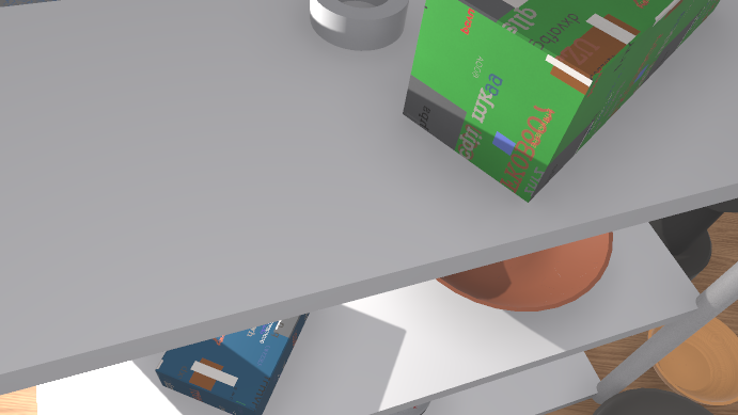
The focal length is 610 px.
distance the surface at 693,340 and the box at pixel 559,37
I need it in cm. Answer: 57.1 centimetres
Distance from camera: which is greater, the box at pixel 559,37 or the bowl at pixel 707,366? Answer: The bowl
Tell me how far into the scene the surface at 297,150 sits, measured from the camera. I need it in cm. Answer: 26.6 centimetres
